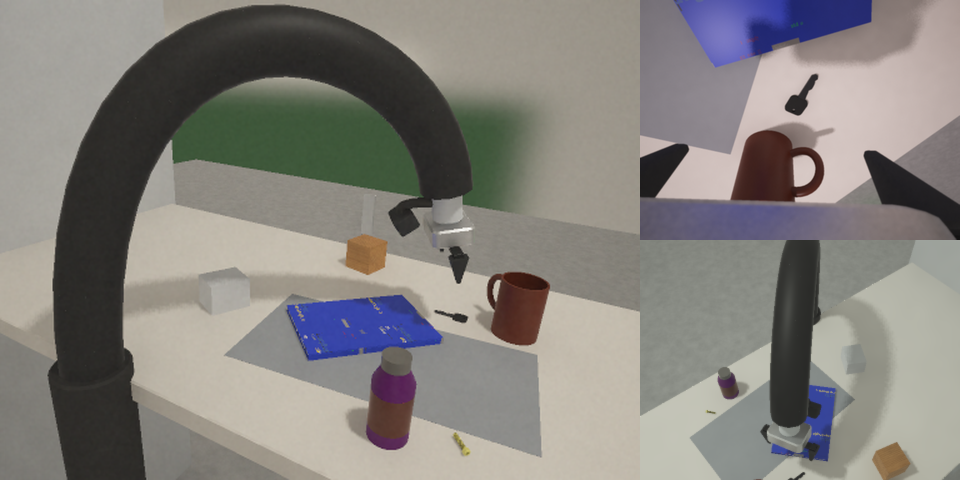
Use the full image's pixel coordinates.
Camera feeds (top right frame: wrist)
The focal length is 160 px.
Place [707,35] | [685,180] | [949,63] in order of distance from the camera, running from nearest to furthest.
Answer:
[707,35] → [949,63] → [685,180]

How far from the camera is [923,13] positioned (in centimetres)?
13.5

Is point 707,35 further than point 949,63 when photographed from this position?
No

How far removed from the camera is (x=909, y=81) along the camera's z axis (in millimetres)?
175

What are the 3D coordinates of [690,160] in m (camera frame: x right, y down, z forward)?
(-0.156, 0.058, 0.230)

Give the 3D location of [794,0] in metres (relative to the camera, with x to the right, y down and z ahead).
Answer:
(-0.004, -0.086, 0.116)

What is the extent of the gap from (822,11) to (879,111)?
0.13m

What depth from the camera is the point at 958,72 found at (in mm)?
173

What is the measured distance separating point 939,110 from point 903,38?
118mm

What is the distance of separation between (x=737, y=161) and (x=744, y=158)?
0.224 ft

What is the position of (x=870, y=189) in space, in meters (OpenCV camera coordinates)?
(1.008, 0.994, 2.304)

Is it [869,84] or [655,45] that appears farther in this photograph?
[869,84]

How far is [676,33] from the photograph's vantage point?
13.1 centimetres

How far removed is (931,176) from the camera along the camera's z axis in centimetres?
218.9

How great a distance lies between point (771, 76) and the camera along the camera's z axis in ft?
0.53

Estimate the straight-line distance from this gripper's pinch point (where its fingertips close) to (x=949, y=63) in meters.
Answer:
0.20

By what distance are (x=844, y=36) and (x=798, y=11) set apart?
1.85 inches

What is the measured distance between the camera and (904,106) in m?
0.20

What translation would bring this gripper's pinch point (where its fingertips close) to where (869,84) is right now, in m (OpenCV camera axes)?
(0.087, -0.054, 0.089)

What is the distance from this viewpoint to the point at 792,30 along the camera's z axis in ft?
0.42

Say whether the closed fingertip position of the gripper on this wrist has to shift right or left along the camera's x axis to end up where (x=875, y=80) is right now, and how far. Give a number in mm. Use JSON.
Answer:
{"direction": "right", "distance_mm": 91}

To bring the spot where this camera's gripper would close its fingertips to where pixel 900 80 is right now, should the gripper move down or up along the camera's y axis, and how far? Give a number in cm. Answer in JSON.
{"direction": "up", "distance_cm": 5.9}

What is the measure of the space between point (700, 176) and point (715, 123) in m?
0.12

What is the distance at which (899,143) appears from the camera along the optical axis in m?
0.24

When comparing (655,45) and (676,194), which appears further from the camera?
(676,194)

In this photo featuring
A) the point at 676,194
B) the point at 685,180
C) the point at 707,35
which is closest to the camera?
the point at 707,35

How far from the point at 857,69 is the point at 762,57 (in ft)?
0.31
